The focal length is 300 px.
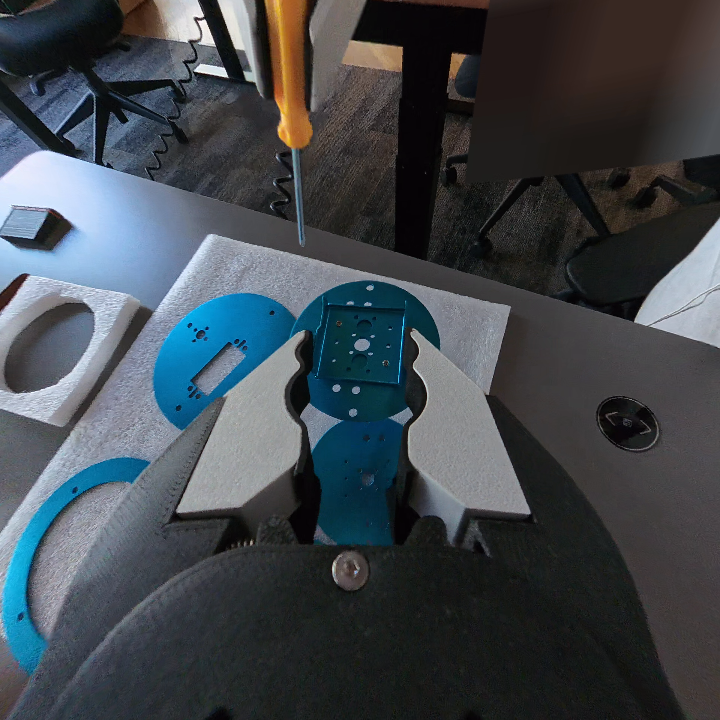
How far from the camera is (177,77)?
5.898 feet

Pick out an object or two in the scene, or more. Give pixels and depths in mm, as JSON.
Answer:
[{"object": "small blue disc", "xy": [356, 467], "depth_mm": 194}, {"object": "screwdriver", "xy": [294, 97], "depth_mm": 137}, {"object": "round blue disc", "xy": [350, 405], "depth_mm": 146}, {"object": "square blue bracket", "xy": [360, 345], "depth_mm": 159}, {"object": "white foam sheet", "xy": [467, 327], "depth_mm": 226}]

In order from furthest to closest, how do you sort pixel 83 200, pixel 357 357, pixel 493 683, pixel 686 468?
pixel 83 200
pixel 686 468
pixel 357 357
pixel 493 683

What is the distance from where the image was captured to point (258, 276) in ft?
0.878

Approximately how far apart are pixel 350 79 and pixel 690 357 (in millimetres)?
2075

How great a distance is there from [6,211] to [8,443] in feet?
0.967

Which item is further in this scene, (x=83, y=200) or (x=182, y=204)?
(x=83, y=200)

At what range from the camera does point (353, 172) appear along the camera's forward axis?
1.337 meters

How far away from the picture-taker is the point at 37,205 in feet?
1.135

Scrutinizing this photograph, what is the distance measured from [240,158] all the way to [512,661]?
1834 millimetres

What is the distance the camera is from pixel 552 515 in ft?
0.202

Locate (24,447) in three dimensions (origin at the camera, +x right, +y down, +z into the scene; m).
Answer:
(-0.256, 0.066, 0.230)

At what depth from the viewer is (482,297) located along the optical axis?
0.779 ft

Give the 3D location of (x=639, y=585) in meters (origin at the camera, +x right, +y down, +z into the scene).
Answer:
(0.149, 0.120, 0.161)

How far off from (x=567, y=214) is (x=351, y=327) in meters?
1.358

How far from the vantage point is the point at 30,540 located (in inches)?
7.81

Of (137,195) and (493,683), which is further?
(137,195)

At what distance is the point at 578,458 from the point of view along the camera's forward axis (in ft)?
0.614
